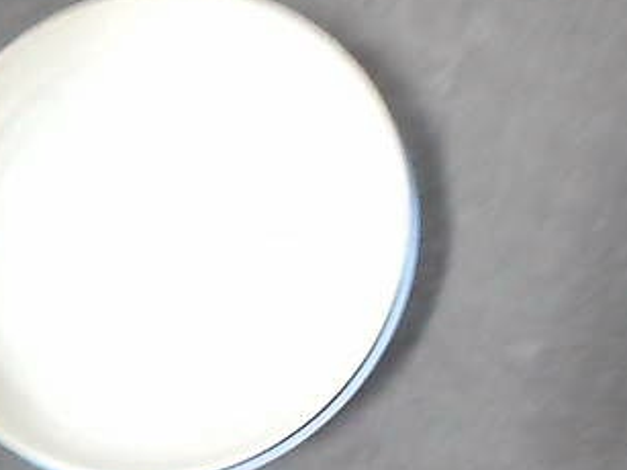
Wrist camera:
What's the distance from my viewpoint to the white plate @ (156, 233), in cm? About 38.9 cm.
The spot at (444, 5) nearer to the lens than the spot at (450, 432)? No.
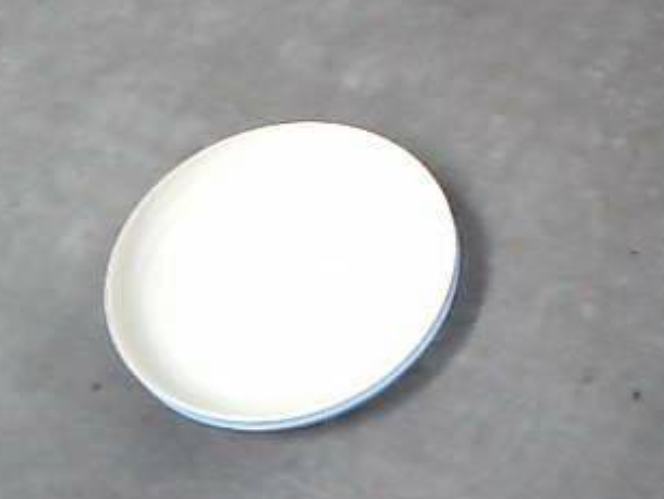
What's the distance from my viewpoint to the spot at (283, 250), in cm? About 57.7 cm.
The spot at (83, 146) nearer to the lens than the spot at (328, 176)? No.
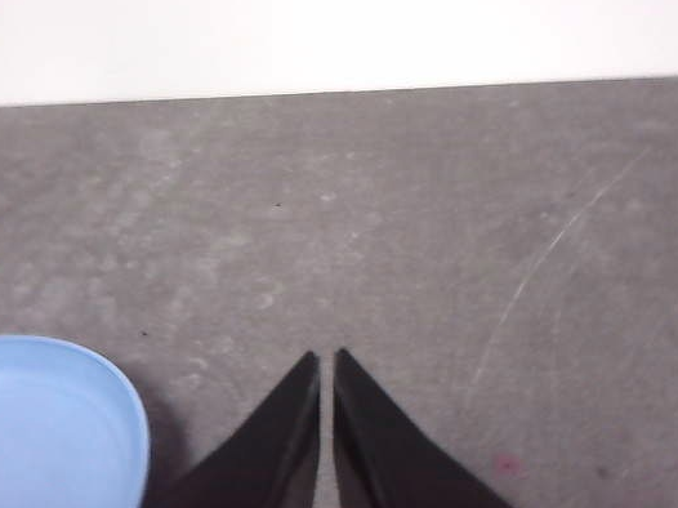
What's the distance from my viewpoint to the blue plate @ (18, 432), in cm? About 28.1 cm.
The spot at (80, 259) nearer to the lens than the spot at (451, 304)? No.
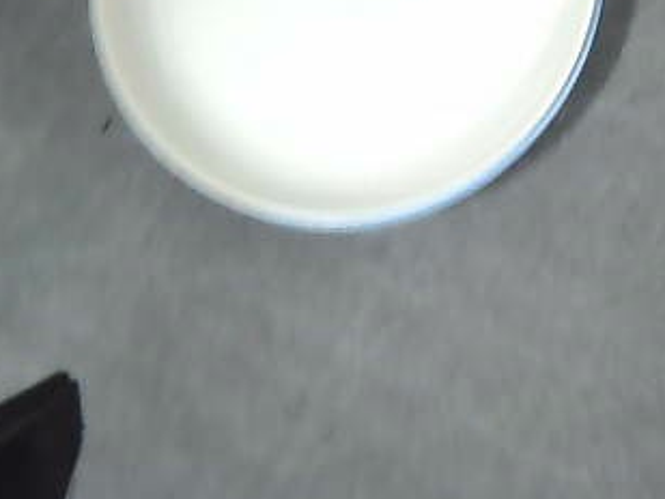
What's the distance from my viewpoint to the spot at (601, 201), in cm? About 36.3 cm.
